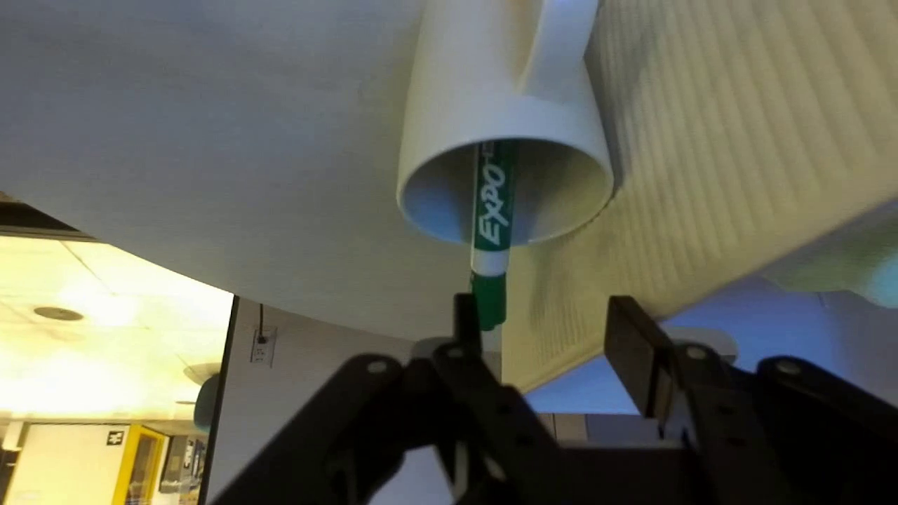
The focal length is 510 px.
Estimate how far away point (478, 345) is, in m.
0.133
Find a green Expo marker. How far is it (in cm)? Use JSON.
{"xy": [494, 177], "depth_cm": 20.3}
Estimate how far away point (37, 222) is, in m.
1.933
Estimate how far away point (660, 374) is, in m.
0.132
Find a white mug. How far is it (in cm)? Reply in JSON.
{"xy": [500, 86], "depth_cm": 16.9}
